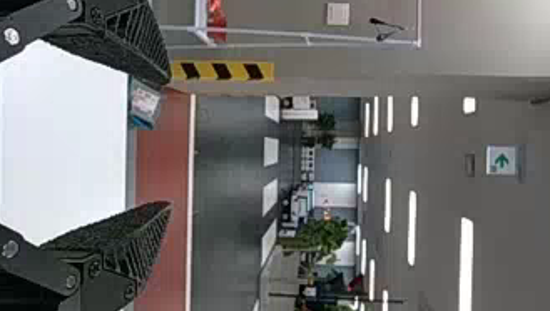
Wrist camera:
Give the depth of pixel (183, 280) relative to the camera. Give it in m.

About 3.101 m from the camera.

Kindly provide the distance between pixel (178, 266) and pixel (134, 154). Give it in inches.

My estimate is 47.4 in.

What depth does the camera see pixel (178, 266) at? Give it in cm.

The depth is 299.3 cm.

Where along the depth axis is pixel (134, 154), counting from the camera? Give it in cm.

219.2 cm, roughly.

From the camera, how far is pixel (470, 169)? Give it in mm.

About 3702 mm.

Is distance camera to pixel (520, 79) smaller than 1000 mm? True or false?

False.

